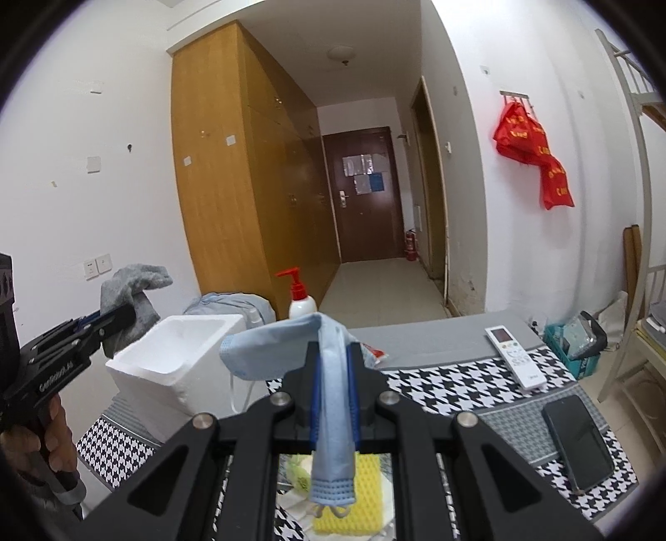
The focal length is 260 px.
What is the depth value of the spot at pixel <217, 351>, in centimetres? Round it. The depth is 29 cm.
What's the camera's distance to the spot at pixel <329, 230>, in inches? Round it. That's 138 in.
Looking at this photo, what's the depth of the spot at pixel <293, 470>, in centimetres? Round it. Its depth is about 23 cm.
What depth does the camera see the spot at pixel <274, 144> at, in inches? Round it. About 67 in from the camera.
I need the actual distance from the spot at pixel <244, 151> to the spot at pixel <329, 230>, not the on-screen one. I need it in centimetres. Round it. Just about 225 cm.
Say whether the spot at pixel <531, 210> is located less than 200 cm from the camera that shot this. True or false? true
